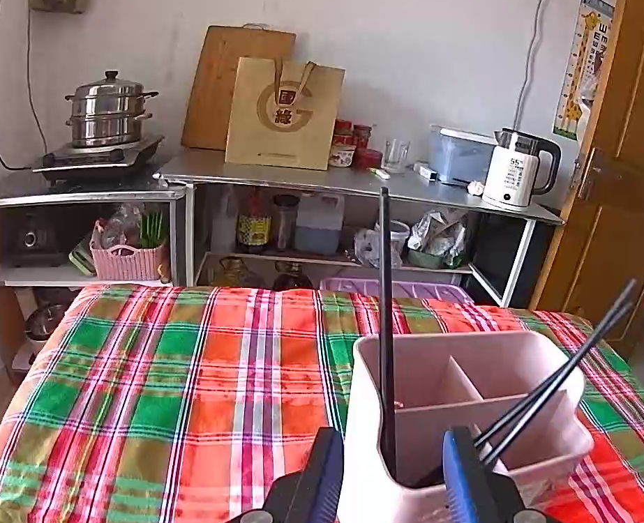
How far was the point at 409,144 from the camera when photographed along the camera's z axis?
1534 mm

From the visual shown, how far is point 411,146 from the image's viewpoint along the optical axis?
5.041 ft

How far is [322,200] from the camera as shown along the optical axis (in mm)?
1462

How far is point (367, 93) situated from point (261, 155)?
1.592 ft

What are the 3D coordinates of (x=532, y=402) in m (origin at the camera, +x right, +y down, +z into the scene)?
(0.118, 0.078, 0.211)

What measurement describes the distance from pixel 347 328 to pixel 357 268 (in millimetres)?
1025

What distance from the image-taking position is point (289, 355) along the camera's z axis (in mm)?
455

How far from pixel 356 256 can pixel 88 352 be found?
1183 millimetres

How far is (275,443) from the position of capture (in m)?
0.335

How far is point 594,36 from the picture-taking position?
137.9 cm

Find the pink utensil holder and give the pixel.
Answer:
(458,399)

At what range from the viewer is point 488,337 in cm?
27.7

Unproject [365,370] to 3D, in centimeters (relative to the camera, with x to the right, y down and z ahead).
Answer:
(2.3, 5.9, 22.6)

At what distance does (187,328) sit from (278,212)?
1.030 meters

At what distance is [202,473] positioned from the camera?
11.76 inches

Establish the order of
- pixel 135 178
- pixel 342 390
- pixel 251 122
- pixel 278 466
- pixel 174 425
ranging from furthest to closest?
pixel 251 122 > pixel 135 178 > pixel 342 390 > pixel 174 425 > pixel 278 466

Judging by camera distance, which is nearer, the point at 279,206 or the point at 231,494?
the point at 231,494

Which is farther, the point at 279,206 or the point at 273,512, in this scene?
the point at 279,206
